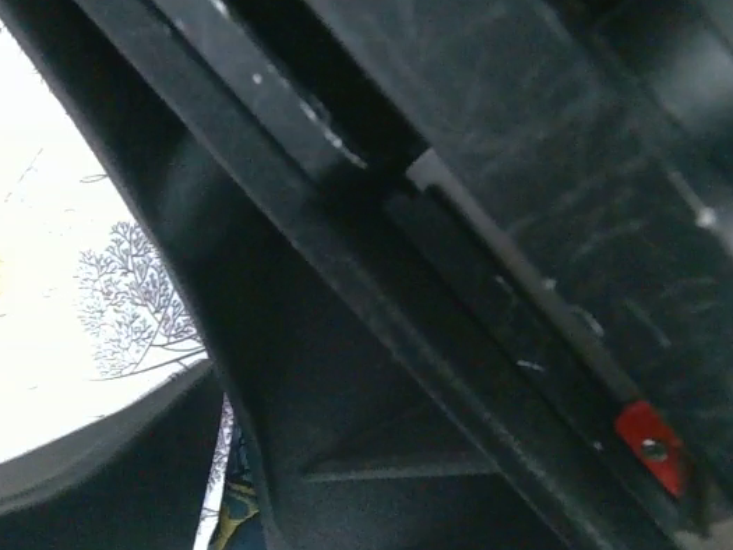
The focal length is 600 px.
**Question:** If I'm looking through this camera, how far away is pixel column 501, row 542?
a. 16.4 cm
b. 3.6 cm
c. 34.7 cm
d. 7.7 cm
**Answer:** d. 7.7 cm

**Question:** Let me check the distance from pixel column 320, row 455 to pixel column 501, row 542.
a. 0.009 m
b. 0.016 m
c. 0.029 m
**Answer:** c. 0.029 m

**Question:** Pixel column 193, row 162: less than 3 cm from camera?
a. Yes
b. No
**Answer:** b. No

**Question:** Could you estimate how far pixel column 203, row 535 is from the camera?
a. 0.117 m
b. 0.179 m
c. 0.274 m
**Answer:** b. 0.179 m

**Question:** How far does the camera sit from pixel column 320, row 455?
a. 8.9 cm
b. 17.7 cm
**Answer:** a. 8.9 cm

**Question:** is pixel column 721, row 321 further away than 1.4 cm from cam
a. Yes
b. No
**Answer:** a. Yes

